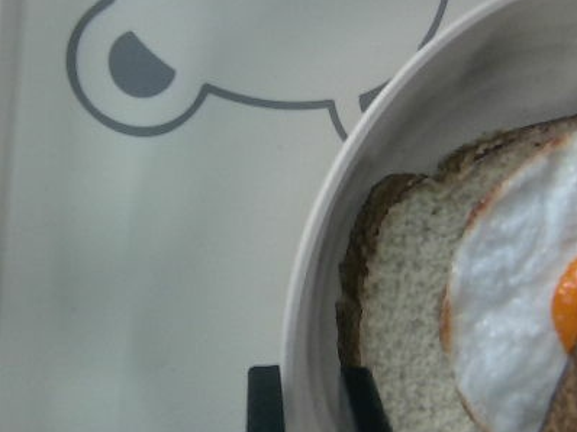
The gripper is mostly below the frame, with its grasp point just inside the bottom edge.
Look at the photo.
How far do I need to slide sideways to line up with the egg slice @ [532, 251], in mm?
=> Right: 60 millimetres.
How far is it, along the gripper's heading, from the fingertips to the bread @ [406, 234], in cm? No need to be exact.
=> Approx. 2 centimetres.
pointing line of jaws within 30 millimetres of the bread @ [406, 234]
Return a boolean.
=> False
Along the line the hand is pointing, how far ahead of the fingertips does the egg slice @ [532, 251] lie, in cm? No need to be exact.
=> Approx. 2 centimetres.
